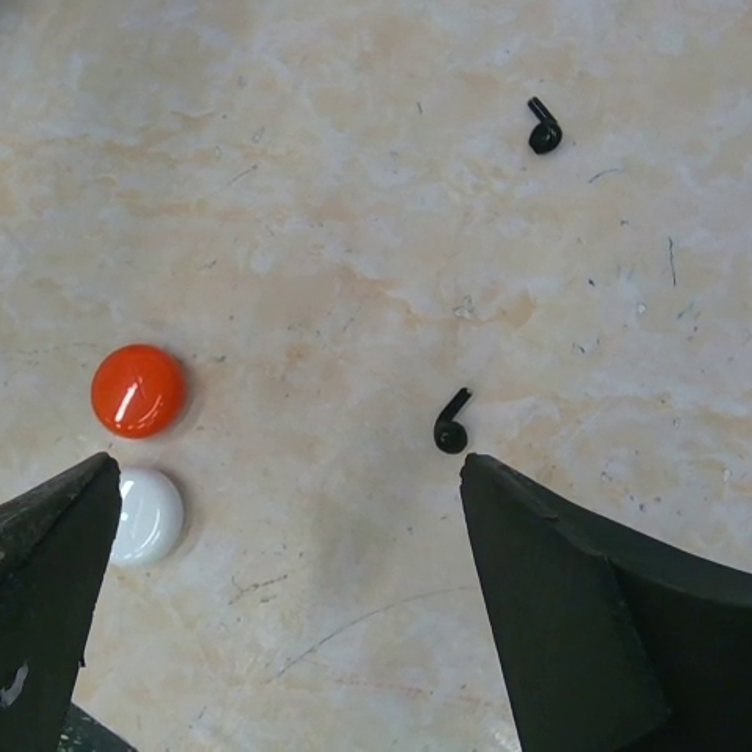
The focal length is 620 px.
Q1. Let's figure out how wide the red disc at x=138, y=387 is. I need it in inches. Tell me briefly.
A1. For the red disc at x=138, y=387, the width is 1.9 inches.

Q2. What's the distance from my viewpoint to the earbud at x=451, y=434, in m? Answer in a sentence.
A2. The earbud at x=451, y=434 lies at roughly 0.289 metres from the camera.

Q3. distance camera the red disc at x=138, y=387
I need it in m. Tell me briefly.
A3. The red disc at x=138, y=387 sits 0.306 metres from the camera.

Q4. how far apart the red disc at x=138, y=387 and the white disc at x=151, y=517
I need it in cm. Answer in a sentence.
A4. The distance of the red disc at x=138, y=387 from the white disc at x=151, y=517 is about 6.4 centimetres.

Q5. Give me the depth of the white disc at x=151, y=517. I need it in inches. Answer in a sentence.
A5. The z-distance from the camera to the white disc at x=151, y=517 is 11.6 inches.

